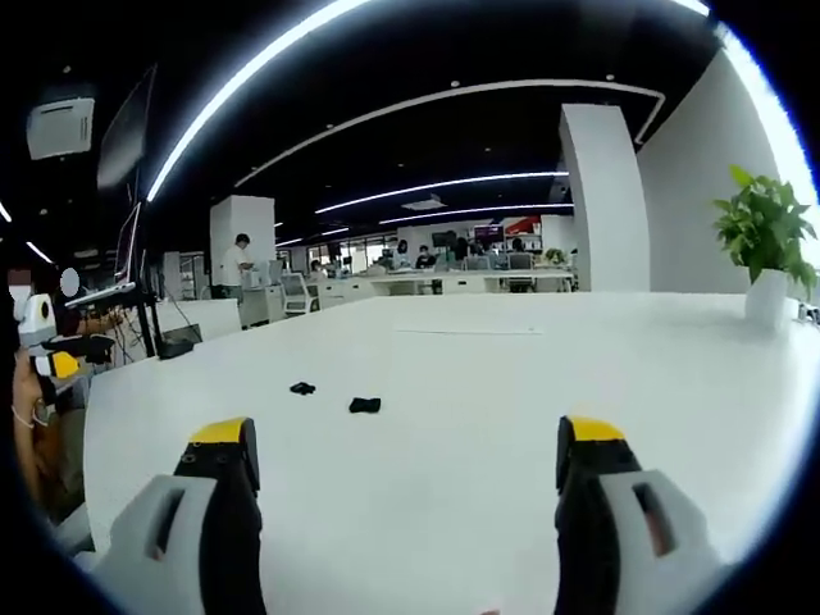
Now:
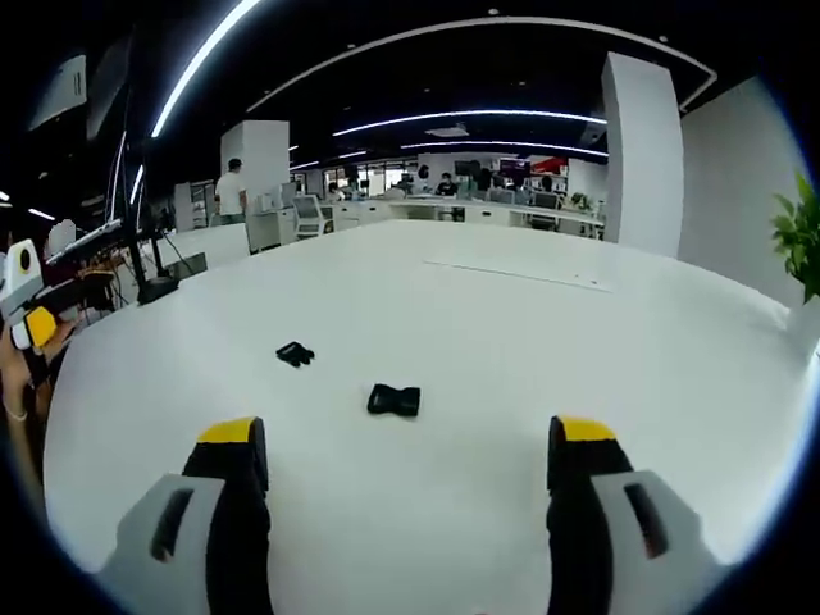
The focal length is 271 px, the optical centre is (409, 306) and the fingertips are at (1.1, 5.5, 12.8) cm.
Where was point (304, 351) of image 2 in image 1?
[308, 387]
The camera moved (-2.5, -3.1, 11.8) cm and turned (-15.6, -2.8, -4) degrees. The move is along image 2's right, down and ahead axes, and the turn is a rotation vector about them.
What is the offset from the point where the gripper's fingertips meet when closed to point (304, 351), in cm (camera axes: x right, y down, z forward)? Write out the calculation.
Match in image 1: (308, 387)
Lens distortion: too large to triangulate
Depth ≈ 19.9 cm
Right of the camera ≈ -8.2 cm
Down from the camera ≈ 3.6 cm
From the fingertips = (right, down, depth) - fingertips = (-8.2, 3.6, 19.9) - (1.1, 5.5, 12.8) = (-9.3, -1.9, 7.1) cm
Between the fingers? no
